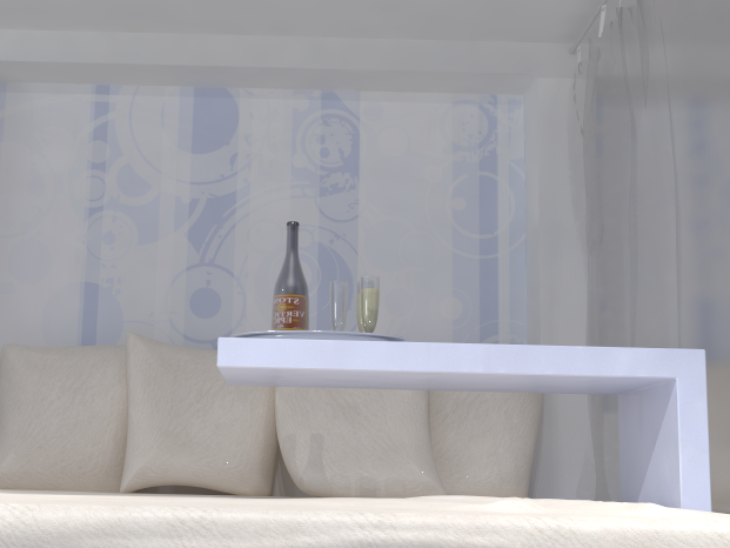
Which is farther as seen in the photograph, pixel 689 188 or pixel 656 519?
pixel 689 188

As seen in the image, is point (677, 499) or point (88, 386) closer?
point (677, 499)

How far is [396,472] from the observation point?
3.16 metres

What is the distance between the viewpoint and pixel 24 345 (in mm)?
3433

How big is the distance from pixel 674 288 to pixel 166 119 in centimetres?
196

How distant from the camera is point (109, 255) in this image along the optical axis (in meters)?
3.71

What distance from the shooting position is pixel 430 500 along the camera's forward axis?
2021 millimetres

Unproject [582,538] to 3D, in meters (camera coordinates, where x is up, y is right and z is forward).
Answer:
(-0.37, 0.30, 1.46)

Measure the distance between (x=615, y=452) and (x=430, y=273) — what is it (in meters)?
1.01

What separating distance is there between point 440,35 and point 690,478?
6.46 feet

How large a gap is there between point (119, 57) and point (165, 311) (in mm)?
907

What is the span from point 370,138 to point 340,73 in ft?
0.89

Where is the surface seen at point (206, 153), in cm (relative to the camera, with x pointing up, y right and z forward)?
(44, -58, 381)

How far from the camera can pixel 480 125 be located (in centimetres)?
390

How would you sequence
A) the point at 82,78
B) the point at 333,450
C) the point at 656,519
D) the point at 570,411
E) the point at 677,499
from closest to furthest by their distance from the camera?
the point at 656,519 < the point at 677,499 < the point at 333,450 < the point at 570,411 < the point at 82,78

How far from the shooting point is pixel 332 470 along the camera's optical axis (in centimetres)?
312

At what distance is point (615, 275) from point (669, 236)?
39cm

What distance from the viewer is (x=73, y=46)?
3.65m

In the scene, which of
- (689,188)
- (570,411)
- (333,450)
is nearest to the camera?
(689,188)

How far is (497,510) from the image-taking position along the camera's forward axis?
165 centimetres

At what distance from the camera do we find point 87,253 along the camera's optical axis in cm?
370

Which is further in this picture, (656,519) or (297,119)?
(297,119)

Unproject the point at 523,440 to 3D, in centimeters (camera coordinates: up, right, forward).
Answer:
(-53, 50, 335)
